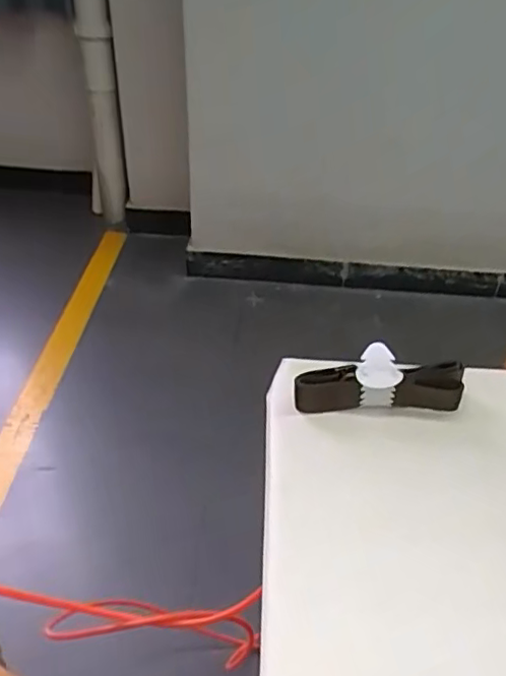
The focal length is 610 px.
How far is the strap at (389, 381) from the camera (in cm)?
68.9
